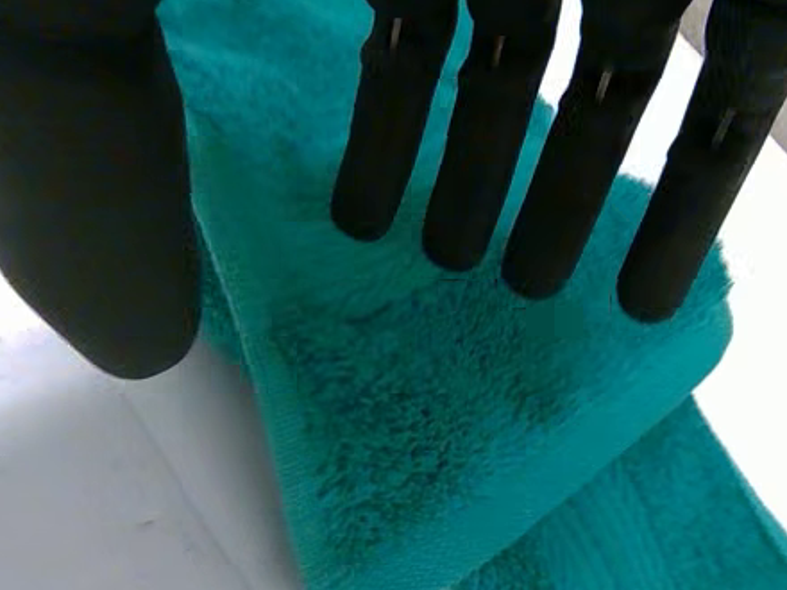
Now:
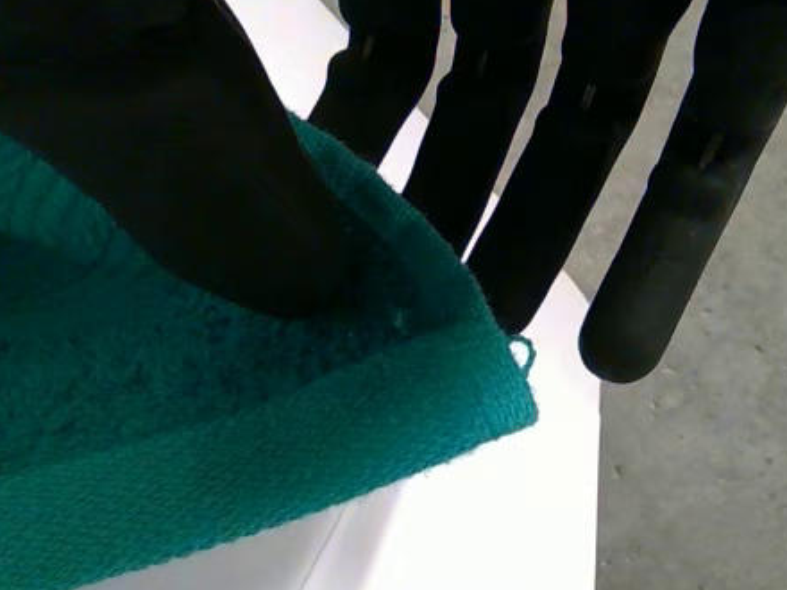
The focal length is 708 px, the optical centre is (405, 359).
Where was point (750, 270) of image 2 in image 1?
out of view
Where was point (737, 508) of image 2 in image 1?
out of view
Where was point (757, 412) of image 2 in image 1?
out of view
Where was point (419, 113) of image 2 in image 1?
out of view
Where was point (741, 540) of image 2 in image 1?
out of view
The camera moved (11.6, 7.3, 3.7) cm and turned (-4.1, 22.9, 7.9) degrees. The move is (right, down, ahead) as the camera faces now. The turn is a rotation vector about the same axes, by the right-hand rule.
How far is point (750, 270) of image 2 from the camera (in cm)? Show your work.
Match in image 1: out of view, so can't triangulate
Depth by eye ≈ 56.0 cm
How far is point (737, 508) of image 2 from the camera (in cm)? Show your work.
Match in image 1: out of view, so can't triangulate
Depth by eye ≈ 66.2 cm
